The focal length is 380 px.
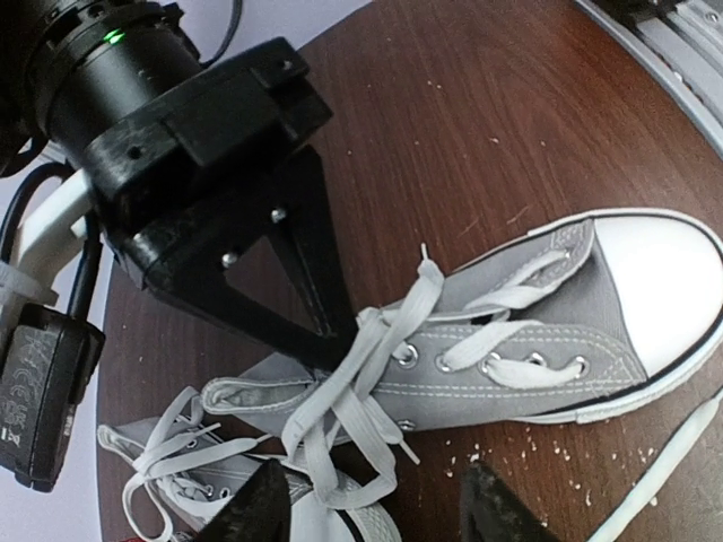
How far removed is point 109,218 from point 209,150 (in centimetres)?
3.8

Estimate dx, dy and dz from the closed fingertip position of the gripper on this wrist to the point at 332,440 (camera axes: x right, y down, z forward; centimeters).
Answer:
(-1.8, 1.5, 5.8)

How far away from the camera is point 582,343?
0.385 ft

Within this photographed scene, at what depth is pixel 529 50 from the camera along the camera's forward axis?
22.9 cm

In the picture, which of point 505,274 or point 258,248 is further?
point 258,248

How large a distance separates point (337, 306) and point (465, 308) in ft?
0.166

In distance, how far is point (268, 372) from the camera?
201 mm

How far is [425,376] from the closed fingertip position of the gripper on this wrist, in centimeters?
5.4

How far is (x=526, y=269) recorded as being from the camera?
0.142 m

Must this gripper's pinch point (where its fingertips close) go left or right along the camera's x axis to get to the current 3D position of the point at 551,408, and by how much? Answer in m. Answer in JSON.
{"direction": "right", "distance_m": 0.067}

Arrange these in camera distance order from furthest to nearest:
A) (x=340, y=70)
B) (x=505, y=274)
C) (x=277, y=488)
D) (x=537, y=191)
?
(x=340, y=70) > (x=537, y=191) > (x=505, y=274) > (x=277, y=488)

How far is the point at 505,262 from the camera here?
0.529 ft

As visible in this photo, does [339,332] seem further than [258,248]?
No

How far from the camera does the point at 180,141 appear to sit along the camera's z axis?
7.4cm

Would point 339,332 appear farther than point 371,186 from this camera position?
No

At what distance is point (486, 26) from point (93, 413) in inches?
26.68

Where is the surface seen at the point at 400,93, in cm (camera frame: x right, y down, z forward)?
(2.4, -15.5, 28.4)

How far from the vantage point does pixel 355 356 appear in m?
0.138

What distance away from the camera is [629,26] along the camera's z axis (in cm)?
18.8

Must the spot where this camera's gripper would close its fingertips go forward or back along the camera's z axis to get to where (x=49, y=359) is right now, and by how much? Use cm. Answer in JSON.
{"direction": "back", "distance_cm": 1.9}

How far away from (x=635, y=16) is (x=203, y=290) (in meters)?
0.325

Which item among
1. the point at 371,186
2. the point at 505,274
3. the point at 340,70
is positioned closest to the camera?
the point at 505,274

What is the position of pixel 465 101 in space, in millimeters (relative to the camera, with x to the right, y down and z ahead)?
(68, -130, 245)

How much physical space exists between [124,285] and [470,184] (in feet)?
1.621

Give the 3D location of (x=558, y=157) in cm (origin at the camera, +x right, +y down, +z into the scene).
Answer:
(10.9, -7.3, 19.5)

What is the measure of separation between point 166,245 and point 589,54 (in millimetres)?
276

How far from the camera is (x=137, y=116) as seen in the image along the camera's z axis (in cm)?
6.7
